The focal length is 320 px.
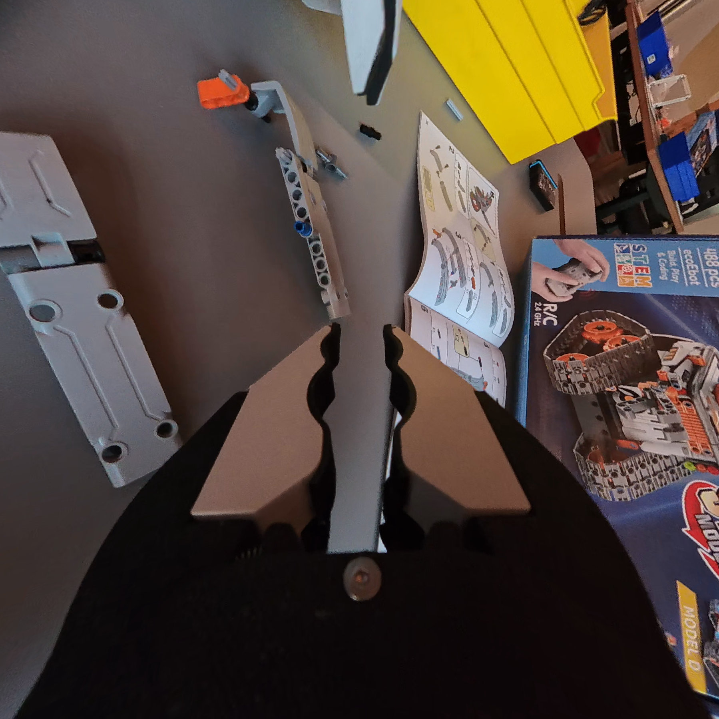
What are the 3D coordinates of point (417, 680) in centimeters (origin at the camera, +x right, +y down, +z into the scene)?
(0.7, 4.1, 4.1)

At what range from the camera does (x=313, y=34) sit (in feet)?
0.684

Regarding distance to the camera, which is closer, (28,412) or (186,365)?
(28,412)

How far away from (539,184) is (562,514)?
0.469 meters

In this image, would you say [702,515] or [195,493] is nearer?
[195,493]

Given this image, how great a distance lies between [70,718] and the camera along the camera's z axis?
40 millimetres

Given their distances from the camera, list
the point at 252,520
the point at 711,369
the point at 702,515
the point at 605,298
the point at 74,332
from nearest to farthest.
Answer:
the point at 252,520 < the point at 74,332 < the point at 702,515 < the point at 711,369 < the point at 605,298

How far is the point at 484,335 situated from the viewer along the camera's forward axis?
27.8cm

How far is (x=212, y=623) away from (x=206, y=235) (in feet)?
0.480

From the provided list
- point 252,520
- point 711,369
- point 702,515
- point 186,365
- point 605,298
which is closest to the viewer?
point 252,520

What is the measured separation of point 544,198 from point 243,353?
0.452 metres

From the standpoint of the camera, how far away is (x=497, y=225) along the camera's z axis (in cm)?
33.1

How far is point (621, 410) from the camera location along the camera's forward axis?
0.740 ft

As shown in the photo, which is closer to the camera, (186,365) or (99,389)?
(99,389)

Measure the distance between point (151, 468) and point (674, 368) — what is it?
324 mm

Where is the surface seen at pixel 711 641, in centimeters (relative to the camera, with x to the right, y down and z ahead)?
(18.9, 15.1, 17.0)

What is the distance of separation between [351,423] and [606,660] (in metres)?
0.145

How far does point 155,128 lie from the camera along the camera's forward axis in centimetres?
14.1

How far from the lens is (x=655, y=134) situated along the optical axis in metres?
1.655

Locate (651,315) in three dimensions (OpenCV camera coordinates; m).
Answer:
(0.230, -0.035, 0.248)

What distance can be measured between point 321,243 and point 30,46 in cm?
12.2

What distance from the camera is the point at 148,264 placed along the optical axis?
132 millimetres

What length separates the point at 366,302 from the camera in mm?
203
